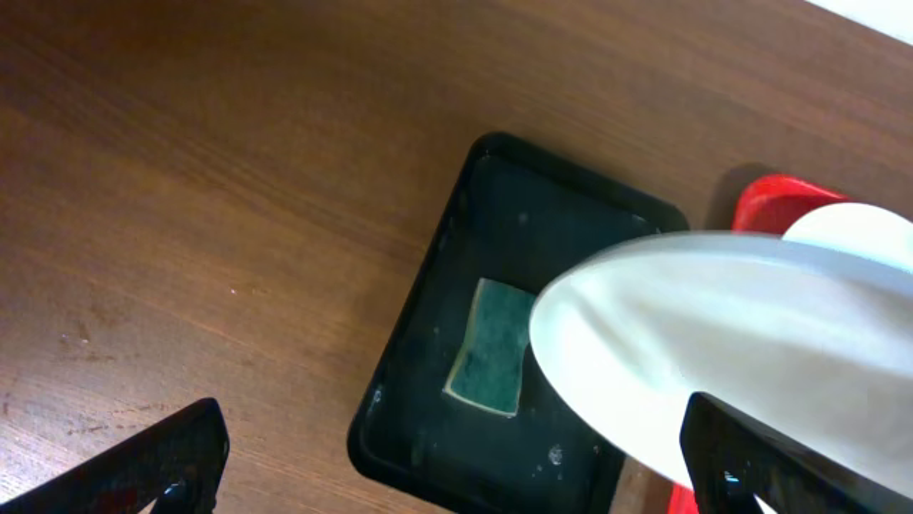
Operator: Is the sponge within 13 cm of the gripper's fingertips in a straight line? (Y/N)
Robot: N
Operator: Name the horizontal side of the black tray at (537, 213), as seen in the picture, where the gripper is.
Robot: left
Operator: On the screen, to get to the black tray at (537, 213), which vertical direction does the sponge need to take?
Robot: up
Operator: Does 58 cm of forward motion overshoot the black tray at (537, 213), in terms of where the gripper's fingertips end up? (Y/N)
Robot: Y
